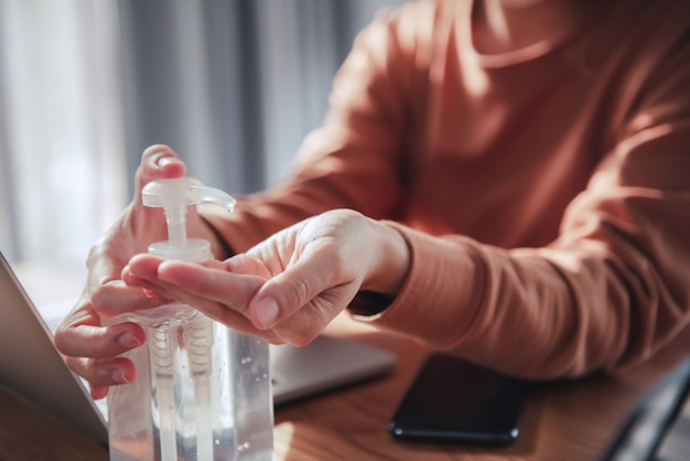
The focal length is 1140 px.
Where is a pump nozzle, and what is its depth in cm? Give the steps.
Pixel: (178, 213)
Edges: (181, 258), (182, 178)
Size in the image = sqrt((182 - 181)**2 + (258 - 178)**2) = 80 px
Real size ~ 3.9 cm
Distance = focal length * real size / size in the image = 1140 * 3.9 / 80 = 55.6 cm
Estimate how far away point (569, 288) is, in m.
0.786
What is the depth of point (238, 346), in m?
0.607
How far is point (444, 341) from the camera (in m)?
0.738
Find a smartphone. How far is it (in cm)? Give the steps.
Pixel: (460, 405)
Edges: (398, 407), (525, 401)
Size in the image = sqrt((525 - 398)**2 + (407 - 401)**2) = 127 px
Real size ~ 8.0 cm
Distance = focal length * real size / size in the image = 1140 * 8.0 / 127 = 71.8 cm
